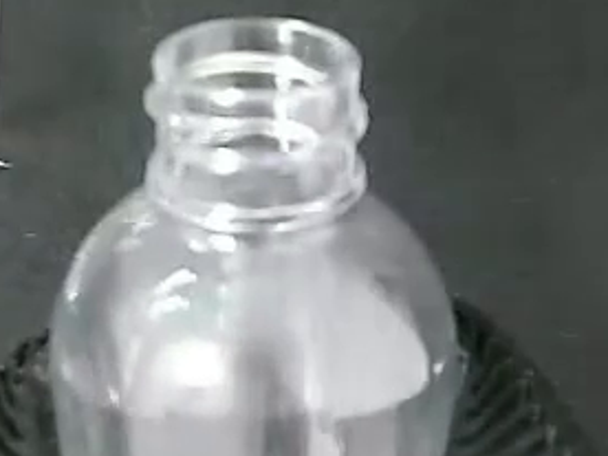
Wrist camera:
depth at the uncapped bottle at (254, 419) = 105 mm
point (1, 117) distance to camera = 166 mm
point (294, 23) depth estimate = 157 mm
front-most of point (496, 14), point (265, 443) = point (265, 443)
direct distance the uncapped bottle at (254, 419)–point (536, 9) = 86 mm
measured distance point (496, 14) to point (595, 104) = 23 mm
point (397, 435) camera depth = 110 mm
